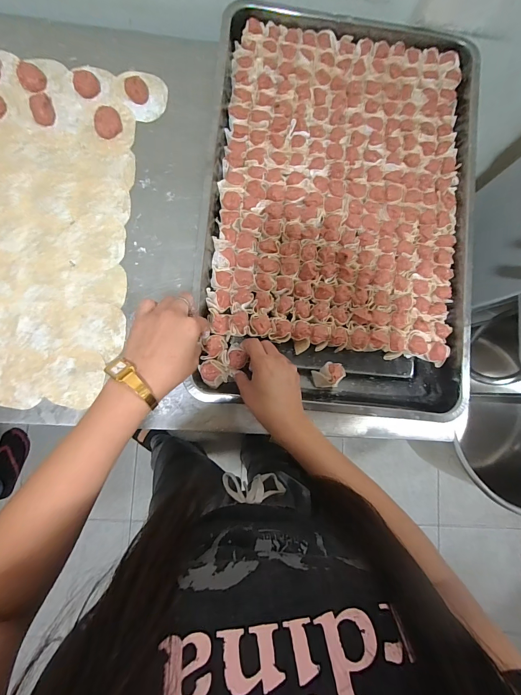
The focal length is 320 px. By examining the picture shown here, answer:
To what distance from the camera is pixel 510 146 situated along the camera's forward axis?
662 mm

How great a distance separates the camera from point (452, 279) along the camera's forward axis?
47.3 cm

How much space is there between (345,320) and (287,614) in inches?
13.96

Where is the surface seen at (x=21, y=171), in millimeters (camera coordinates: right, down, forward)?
(-337, -248, 466)

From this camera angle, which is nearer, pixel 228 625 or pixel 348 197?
pixel 228 625

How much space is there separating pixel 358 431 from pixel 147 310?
0.332m

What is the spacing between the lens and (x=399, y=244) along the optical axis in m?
0.465

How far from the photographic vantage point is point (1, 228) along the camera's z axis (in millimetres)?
457

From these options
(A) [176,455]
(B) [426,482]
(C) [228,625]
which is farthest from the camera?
(B) [426,482]

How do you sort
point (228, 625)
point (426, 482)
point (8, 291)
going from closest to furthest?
1. point (228, 625)
2. point (8, 291)
3. point (426, 482)

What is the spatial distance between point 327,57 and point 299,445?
0.562 metres

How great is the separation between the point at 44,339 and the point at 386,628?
49.1 centimetres

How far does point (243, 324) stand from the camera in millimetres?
431

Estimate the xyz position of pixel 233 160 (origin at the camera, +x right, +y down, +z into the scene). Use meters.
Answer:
(-0.037, -0.263, 0.459)

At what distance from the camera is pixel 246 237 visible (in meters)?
0.455

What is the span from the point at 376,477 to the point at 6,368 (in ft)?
3.868

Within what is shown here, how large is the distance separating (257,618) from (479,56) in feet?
2.486

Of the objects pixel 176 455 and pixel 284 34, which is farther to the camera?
pixel 176 455

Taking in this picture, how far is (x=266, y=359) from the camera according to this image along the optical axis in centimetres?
38.1

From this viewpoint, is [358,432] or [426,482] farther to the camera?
[426,482]

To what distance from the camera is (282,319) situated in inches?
17.75

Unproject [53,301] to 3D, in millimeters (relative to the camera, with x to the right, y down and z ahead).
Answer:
(-286, -64, 452)

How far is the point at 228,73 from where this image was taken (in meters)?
0.481
